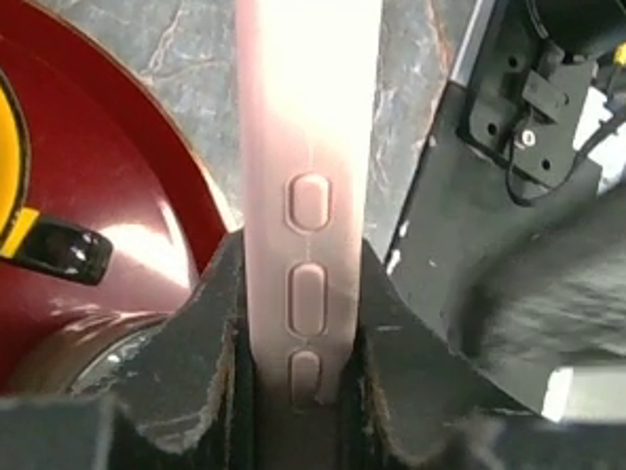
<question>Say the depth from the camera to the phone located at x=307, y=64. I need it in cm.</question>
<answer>6.7 cm.</answer>
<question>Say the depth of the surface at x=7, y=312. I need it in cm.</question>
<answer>30.2 cm.</answer>
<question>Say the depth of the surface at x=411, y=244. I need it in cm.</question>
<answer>39.8 cm.</answer>
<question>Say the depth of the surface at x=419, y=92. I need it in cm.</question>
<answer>40.7 cm.</answer>
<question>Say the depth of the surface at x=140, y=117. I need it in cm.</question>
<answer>31.3 cm.</answer>
